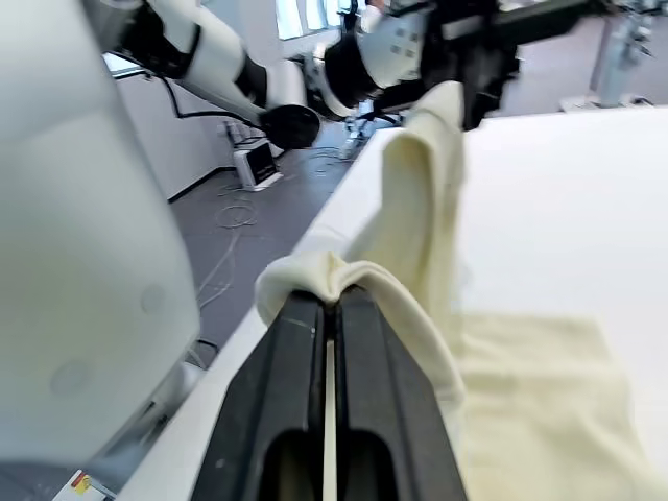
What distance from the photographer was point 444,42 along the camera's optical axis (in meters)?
0.185

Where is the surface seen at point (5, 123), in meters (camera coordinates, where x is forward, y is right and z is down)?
(0.146, -0.154, -0.068)

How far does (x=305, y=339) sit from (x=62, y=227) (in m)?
0.172

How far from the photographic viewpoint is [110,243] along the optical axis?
18.8 centimetres

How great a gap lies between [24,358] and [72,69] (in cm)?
15.7

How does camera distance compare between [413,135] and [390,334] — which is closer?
[390,334]

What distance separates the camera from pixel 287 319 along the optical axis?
2.91 inches

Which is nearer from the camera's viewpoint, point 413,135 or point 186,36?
point 413,135

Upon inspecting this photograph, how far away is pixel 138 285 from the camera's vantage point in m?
0.206

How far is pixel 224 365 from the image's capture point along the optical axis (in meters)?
0.282

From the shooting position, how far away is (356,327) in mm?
70

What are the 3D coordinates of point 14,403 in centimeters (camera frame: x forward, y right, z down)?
(16.0, -16.5, 7.0)

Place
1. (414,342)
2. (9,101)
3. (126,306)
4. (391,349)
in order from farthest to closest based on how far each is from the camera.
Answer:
(126,306)
(9,101)
(414,342)
(391,349)

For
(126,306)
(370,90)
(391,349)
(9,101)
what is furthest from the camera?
(370,90)

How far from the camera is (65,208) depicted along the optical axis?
168 mm

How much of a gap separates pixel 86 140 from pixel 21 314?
9.9cm

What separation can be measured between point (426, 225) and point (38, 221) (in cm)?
18.8

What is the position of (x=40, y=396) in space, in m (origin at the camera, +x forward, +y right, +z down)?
(0.168, -0.157, 0.069)

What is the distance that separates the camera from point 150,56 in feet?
0.868

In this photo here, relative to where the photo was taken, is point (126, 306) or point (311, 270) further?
point (126, 306)

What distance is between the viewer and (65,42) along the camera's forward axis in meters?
0.169

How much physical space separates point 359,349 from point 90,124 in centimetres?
20.8

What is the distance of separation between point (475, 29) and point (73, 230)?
0.812 feet
